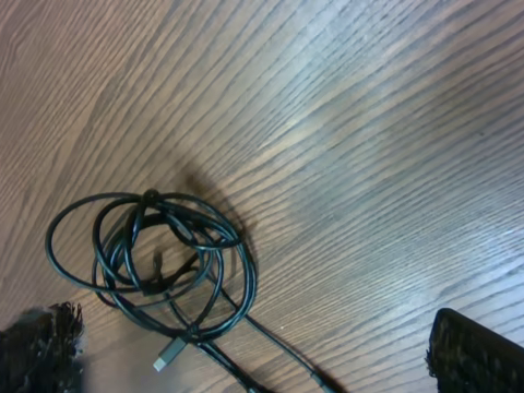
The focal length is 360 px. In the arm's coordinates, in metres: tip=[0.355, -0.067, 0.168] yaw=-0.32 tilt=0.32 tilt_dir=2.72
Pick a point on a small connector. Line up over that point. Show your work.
Small connector: pixel (177, 344)
Where the gripper would land: (339, 152)
Offset right in the picture ≈ -0.139 m
Offset up in the picture ≈ -0.206 m
Picture right, in the arm's axes = (cos(yaw), sin(yaw)) = (cos(-0.32), sin(-0.32)) = (0.949, -0.315)
Picture up, in the arm's axes = (-sin(yaw), cos(yaw)) = (0.315, 0.949)
Move = offset right × picture right + offset up × picture up = -0.139 × (0.949, -0.315) + (-0.206) × (0.315, 0.949) = (-0.197, -0.152) m
Target = tip + move = (0.355, -0.067) + (-0.197, -0.152) = (0.158, -0.219) m
Length of the move = √((-0.197)² + (-0.152)²) = 0.249 m
Lined up to begin with (within 0.02 m)? 0.249 ≥ 0.02, so no
